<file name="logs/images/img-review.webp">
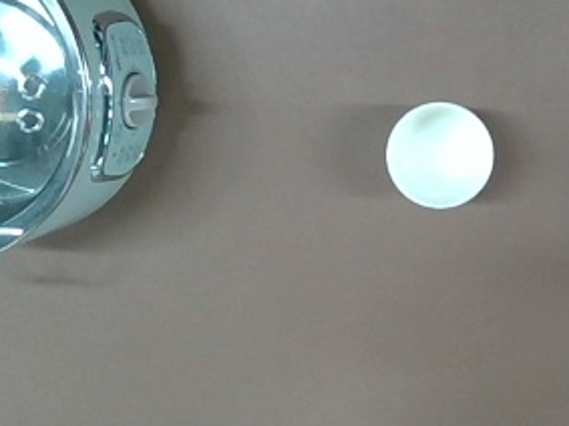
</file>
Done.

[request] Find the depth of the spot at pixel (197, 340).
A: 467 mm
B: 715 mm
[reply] B
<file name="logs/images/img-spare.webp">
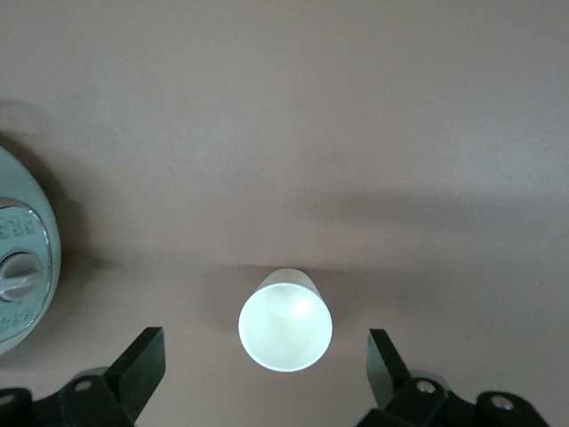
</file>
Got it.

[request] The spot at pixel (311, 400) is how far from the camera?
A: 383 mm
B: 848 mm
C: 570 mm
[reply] A
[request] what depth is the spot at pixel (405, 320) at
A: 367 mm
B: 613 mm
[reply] A
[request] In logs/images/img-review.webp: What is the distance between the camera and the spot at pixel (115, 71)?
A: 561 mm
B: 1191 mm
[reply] A
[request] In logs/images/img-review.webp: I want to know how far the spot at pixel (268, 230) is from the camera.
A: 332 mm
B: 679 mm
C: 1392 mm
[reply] B
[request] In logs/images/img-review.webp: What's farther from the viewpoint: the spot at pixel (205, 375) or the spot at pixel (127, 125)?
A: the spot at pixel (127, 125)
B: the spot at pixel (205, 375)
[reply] B
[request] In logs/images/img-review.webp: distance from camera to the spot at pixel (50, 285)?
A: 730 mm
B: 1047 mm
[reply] A
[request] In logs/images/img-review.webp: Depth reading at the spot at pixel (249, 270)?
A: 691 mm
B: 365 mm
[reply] A
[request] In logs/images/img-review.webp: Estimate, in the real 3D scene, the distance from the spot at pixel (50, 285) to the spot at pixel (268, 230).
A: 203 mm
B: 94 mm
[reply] A
